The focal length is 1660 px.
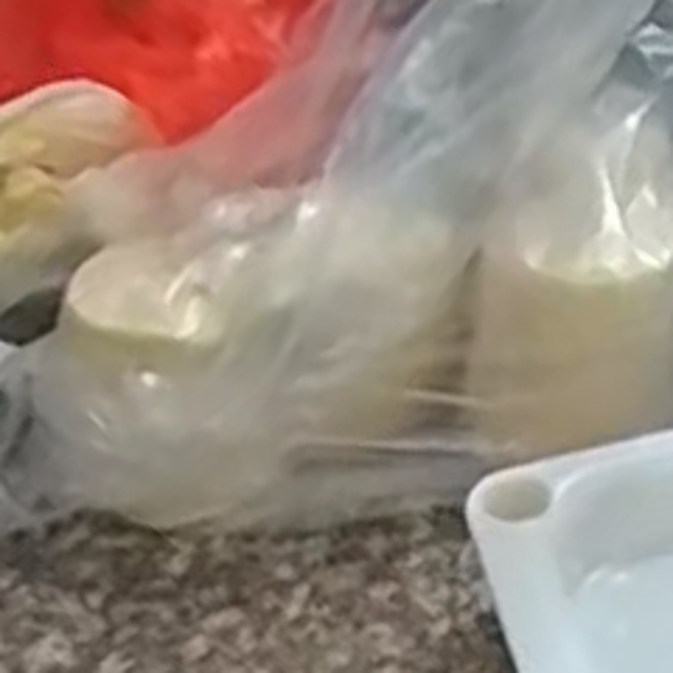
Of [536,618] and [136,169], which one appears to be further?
[136,169]

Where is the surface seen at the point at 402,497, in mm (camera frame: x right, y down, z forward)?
(21, 51, 525)

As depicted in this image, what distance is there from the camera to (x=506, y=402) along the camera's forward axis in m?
0.500

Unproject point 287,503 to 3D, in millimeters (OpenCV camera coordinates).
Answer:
(-15, 53, 533)

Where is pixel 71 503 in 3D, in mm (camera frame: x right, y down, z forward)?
(-81, 51, 520)

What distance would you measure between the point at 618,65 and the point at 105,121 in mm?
195

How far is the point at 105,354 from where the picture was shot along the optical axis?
49.9 cm

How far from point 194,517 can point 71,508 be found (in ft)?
0.123

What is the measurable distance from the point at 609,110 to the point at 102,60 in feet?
0.644

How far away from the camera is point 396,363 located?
1.638 feet

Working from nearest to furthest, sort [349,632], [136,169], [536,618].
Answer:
[536,618] → [349,632] → [136,169]

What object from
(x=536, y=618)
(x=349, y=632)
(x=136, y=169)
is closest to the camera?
(x=536, y=618)

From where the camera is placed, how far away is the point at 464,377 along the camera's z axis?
52.7 cm

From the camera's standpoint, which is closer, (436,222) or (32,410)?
(436,222)

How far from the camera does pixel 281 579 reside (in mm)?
507

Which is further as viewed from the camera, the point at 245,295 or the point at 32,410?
the point at 32,410

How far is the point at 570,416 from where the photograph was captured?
1.652 feet

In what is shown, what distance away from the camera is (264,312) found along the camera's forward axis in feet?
1.623

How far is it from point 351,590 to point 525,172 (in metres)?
0.137

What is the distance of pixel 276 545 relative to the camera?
0.519 meters

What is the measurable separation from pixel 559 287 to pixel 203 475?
123mm

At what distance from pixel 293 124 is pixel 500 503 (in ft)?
0.543

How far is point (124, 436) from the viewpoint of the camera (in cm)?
49.5
